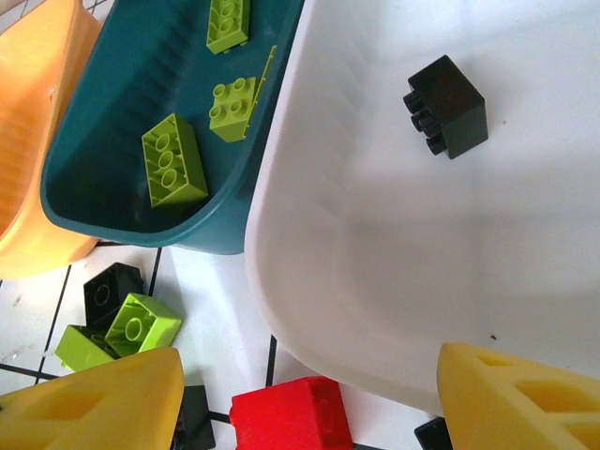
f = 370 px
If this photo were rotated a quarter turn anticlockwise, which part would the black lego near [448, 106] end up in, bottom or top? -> Top
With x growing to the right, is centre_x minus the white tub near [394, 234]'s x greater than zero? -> No
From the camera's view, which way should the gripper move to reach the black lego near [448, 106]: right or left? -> Right
